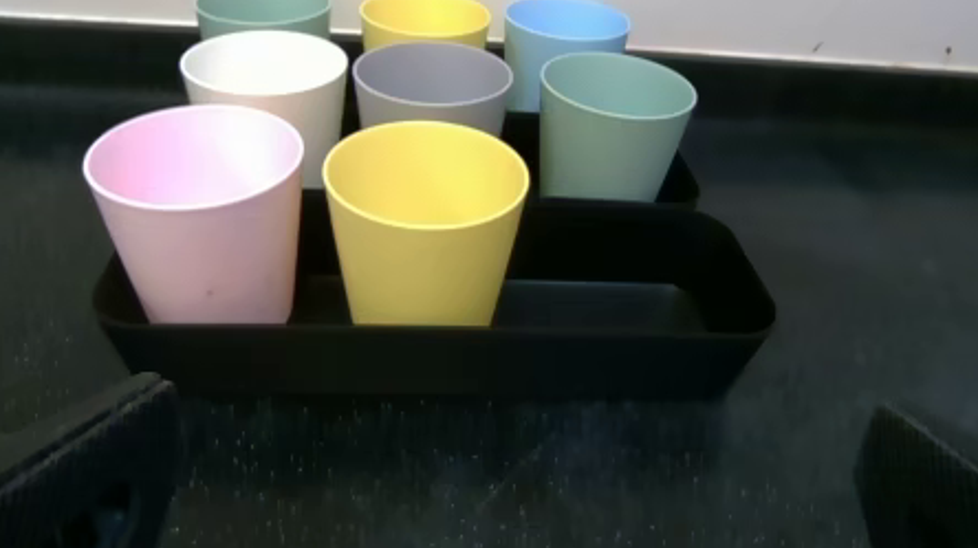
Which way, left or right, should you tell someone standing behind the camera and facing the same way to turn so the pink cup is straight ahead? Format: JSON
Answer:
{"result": "left"}
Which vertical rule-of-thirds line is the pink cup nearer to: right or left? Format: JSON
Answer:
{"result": "left"}
